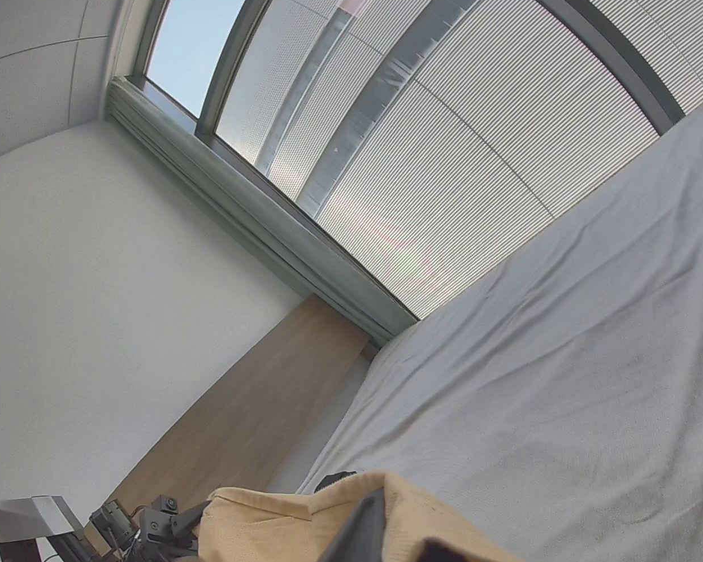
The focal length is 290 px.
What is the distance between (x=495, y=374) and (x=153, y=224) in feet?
5.505

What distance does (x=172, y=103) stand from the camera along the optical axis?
167.0 cm

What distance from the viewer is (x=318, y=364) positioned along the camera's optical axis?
1.303m

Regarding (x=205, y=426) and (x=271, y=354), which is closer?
(x=205, y=426)

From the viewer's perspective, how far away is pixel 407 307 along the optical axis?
4.901 feet

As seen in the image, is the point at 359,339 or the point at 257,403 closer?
the point at 257,403

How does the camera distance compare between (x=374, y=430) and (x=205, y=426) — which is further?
(x=205, y=426)

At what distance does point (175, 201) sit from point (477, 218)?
160.0cm

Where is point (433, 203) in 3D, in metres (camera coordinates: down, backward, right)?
(-0.341, -1.229, 0.342)

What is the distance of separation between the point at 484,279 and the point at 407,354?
0.411m

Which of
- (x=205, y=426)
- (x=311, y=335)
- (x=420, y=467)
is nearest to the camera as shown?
(x=420, y=467)

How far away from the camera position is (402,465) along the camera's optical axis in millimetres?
517

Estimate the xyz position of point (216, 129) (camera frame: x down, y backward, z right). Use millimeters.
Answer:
(-911, -1628, -803)

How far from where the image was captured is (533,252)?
81.7 centimetres

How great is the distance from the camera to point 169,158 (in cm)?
155.0

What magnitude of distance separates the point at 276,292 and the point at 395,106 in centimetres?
104.5

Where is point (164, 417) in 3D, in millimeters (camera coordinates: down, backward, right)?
(457, -896, -690)

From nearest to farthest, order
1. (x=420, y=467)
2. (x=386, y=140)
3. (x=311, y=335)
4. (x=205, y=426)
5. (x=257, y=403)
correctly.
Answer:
(x=420, y=467), (x=205, y=426), (x=257, y=403), (x=386, y=140), (x=311, y=335)

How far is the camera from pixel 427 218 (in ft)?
4.156

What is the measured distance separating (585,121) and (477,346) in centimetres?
94.0

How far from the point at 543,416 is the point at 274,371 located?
106.8 centimetres

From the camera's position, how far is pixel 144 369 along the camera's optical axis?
0.974 meters

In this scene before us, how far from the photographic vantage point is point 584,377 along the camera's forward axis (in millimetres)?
309
